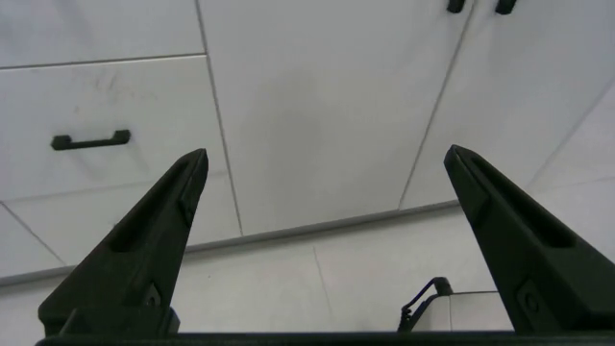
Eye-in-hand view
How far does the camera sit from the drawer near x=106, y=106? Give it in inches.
Approx. 17.1 in

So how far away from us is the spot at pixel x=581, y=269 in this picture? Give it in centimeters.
Approx. 7.6 cm

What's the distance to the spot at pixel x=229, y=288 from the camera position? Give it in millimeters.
Approx. 717 mm

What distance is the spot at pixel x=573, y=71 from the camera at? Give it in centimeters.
Approx. 58.1 cm

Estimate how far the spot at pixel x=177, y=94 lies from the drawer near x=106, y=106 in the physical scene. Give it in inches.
Approx. 3.8 in

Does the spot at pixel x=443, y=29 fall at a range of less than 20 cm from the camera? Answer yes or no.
No

